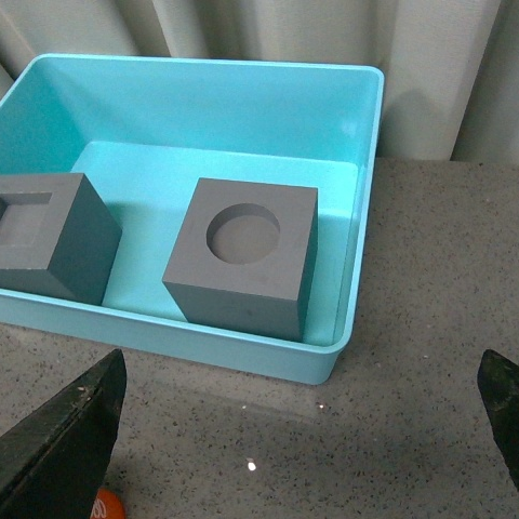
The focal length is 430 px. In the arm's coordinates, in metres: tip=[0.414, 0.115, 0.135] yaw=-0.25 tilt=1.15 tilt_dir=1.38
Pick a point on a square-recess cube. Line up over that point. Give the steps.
Square-recess cube: pixel (32, 233)
Going straight down, the gripper lands at: (316, 495)
Error right in the image ≈ -0.204 m
Error up in the image ≈ 0.172 m
Image right, in the arm's axes = (cos(yaw), sin(yaw)) = (cos(-0.25), sin(-0.25)) = (0.969, -0.247)
Image up, in the arm's axes = (-sin(yaw), cos(yaw)) = (0.247, 0.969)
Move = error right × image right + error up × image up = -0.204 × (0.969, -0.247) + 0.172 × (0.247, 0.969) = (-0.155, 0.217) m
Target = tip + move = (0.414, 0.115) + (-0.155, 0.217) = (0.259, 0.332) m
Length of the move = √((-0.155)² + 0.217²) = 0.267 m
Lined up before the move (within 0.02 m)? 0.267 ≥ 0.02, so no
